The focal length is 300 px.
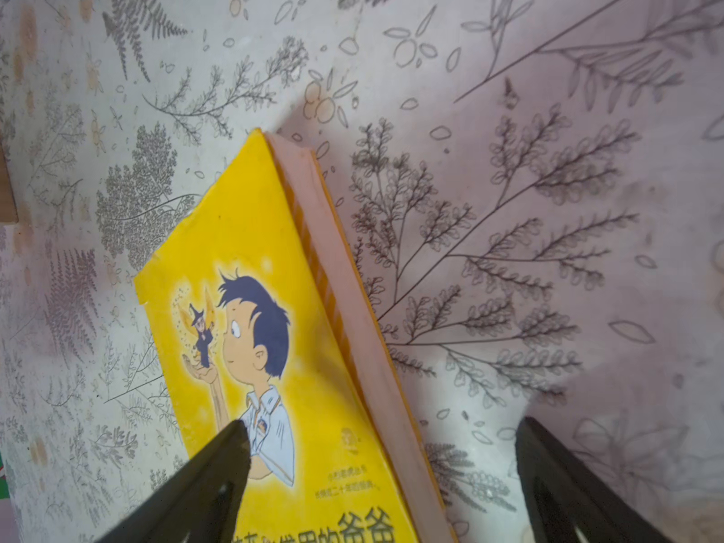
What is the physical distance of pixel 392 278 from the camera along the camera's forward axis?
0.116m

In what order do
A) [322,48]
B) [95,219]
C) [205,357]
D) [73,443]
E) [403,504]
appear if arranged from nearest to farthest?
[403,504] < [322,48] < [205,357] < [95,219] < [73,443]

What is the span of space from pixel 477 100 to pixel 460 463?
11.7cm

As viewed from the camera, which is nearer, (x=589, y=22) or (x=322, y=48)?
(x=589, y=22)

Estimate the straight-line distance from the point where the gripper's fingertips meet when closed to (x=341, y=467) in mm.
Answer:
26

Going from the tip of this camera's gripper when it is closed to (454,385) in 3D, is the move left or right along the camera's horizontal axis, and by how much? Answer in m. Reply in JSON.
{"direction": "right", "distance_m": 0.026}

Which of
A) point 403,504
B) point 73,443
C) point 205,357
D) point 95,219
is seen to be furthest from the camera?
point 73,443

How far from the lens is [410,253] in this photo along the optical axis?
0.364ft

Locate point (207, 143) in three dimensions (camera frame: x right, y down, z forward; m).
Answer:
(-0.082, -0.064, 0.168)

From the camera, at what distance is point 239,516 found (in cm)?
15.0

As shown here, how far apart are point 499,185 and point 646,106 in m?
0.038

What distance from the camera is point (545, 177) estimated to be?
0.085m

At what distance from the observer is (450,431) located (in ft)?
0.361

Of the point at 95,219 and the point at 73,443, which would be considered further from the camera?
the point at 73,443

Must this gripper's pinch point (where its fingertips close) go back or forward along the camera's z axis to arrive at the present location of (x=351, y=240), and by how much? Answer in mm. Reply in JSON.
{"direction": "forward", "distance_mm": 29}

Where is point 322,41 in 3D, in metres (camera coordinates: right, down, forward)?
(-0.015, -0.086, 0.122)

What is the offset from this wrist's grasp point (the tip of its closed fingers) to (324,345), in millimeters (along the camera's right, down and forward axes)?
(-20, -25, 12)

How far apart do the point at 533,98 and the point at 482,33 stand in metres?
0.026

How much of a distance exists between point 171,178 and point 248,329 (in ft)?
0.381

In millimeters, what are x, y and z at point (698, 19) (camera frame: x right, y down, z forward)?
(79, -55, 65)

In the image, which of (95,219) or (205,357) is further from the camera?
(95,219)

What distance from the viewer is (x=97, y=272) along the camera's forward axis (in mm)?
263

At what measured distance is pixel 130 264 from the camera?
231 mm

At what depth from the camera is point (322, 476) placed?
0.116 metres

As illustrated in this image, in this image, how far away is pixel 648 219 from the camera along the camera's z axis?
0.242ft

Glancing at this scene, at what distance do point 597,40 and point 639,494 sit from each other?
118 mm

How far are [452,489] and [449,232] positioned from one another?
0.089 m
